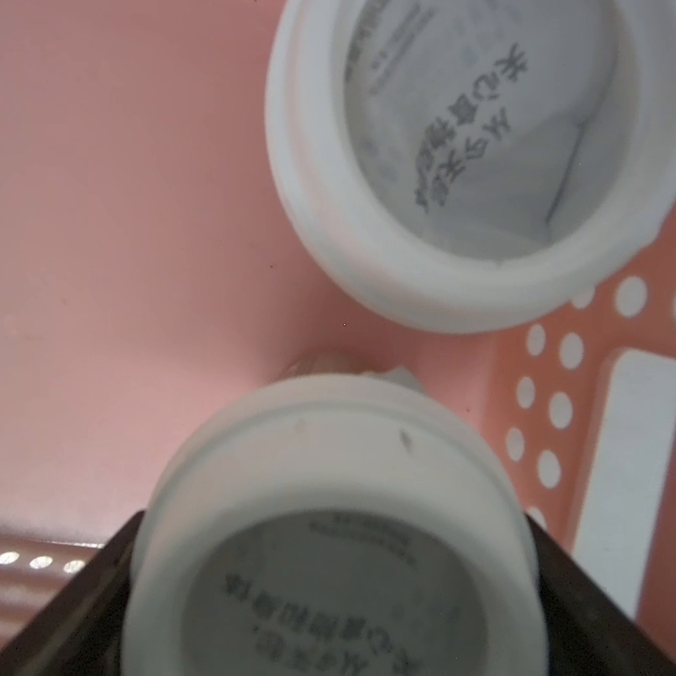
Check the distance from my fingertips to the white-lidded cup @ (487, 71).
About 91mm.

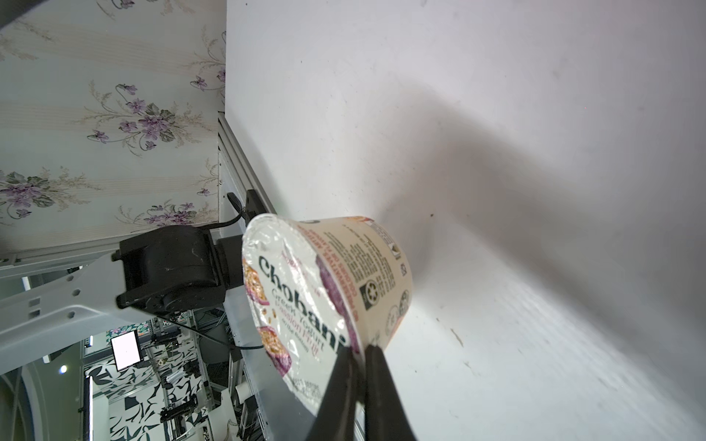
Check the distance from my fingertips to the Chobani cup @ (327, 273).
About 36mm.

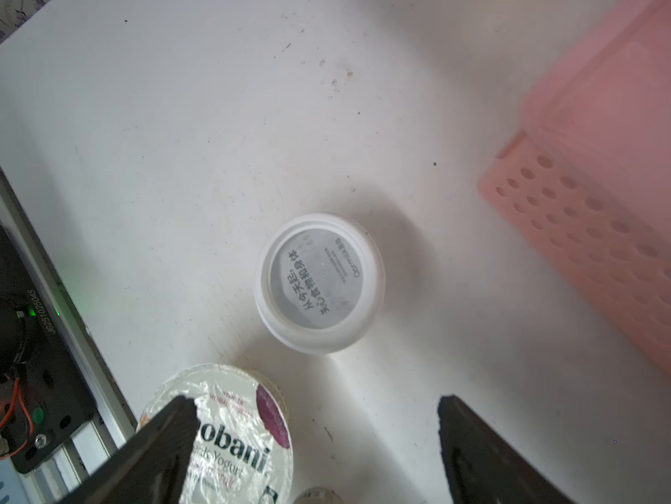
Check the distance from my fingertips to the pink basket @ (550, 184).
About 175mm.

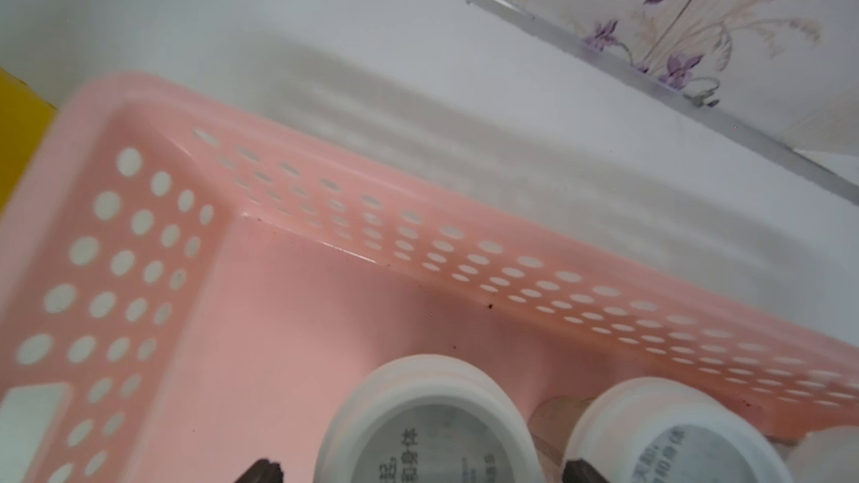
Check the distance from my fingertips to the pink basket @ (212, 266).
About 141mm.

